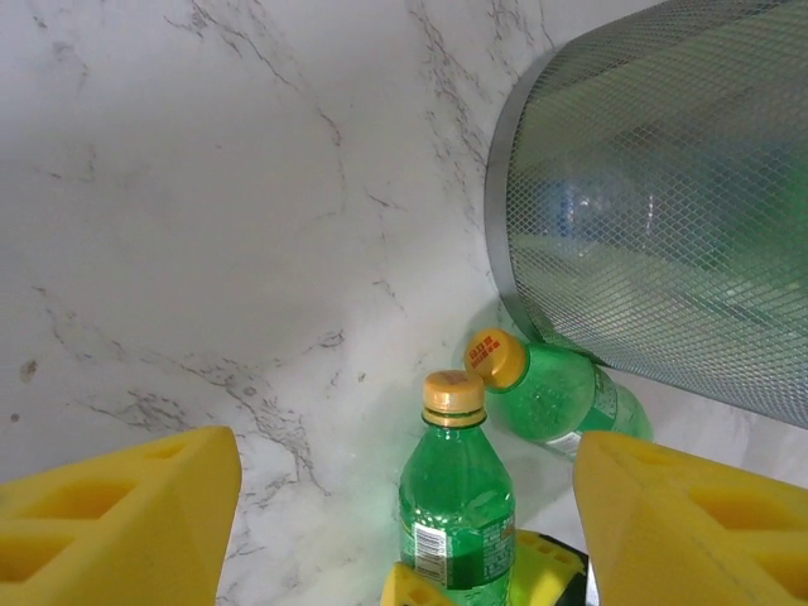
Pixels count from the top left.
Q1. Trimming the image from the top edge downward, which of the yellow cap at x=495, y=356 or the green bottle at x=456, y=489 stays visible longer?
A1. The green bottle.

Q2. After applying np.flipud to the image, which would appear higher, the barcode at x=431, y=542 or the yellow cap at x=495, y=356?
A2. The barcode.

